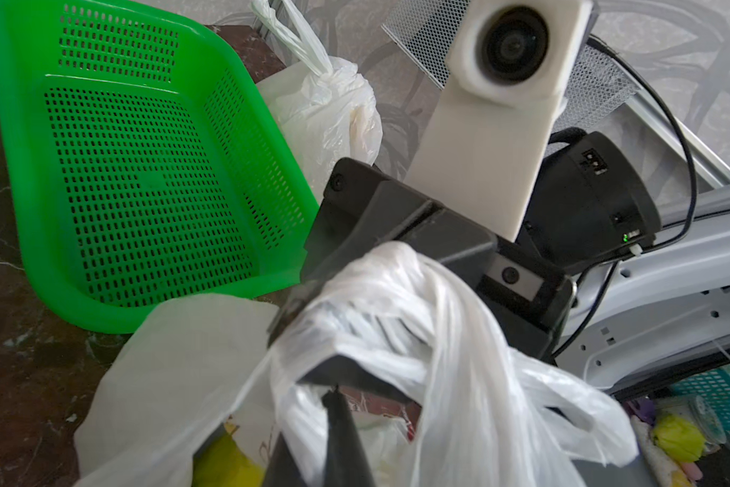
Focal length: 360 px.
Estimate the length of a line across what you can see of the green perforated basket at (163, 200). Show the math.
Real size: about 26.9 cm
Edges: (8, 165), (273, 120)
Apparent size = sqrt((273 - 8)^2 + (165 - 120)^2) = 269 px
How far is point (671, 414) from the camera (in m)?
0.705
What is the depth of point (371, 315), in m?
0.083
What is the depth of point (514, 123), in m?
0.128
